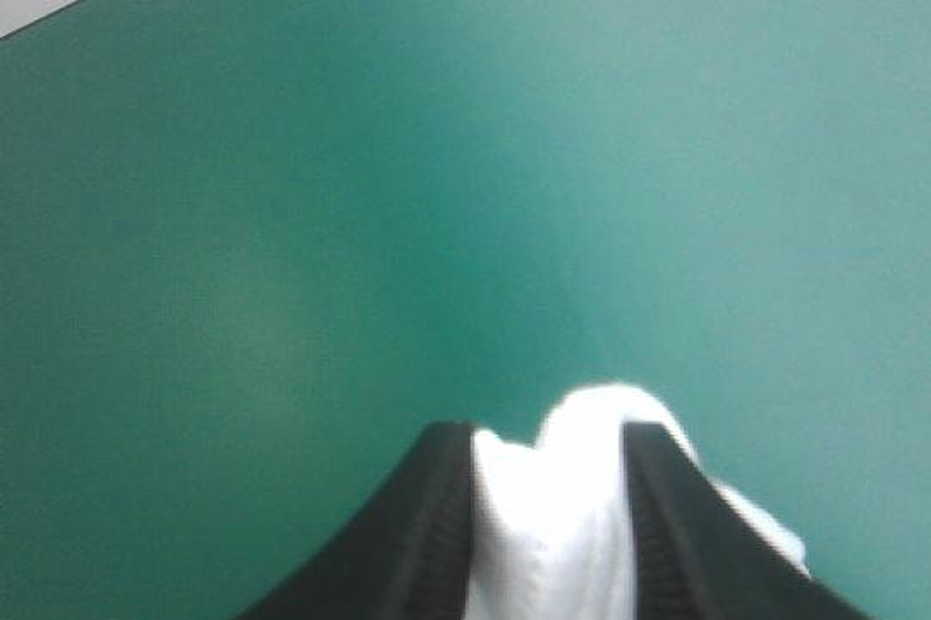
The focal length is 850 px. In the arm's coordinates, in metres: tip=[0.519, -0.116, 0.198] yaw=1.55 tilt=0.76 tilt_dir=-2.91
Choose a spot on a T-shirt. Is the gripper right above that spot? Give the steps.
T-shirt: pixel (552, 577)
Where the gripper would land: (553, 483)
Offset right in the image ≈ -0.001 m
Offset up in the image ≈ -0.013 m
Image right, in the arm's axes = (cos(yaw), sin(yaw)) = (cos(1.55), sin(1.55)) = (0.021, 1.000)
Image up, in the arm's axes = (-sin(yaw), cos(yaw)) = (-1.000, 0.021)
Move = offset right * image right + offset up * image up = -0.001 * (0.021, 1.000) + (-0.013) * (-1.000, 0.021) = (0.013, -0.001) m
Goal = tip + move = (0.519, -0.116) + (0.013, -0.001) = (0.532, -0.117) m
Length of the move = sqrt(0.013^2 + (-0.001)^2) = 0.013 m
Lined up (within 0.02 m)? 0.013 < 0.02, so yes
